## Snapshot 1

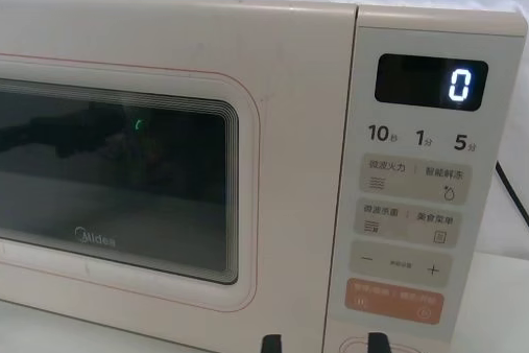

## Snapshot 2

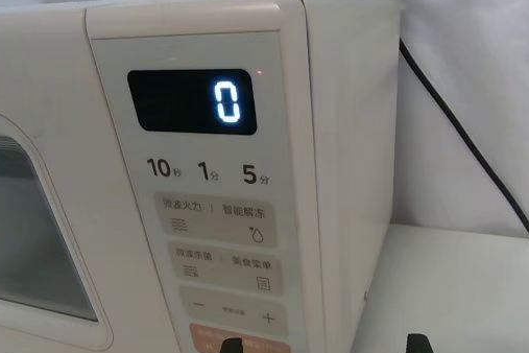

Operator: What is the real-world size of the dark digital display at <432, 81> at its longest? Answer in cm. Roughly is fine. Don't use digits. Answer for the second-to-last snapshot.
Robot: Five centimetres
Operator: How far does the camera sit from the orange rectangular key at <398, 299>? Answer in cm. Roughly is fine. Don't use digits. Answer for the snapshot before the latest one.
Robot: Twenty-five centimetres
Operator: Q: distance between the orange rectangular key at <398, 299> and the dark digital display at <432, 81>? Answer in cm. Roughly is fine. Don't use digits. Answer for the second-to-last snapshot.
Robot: Thirteen centimetres
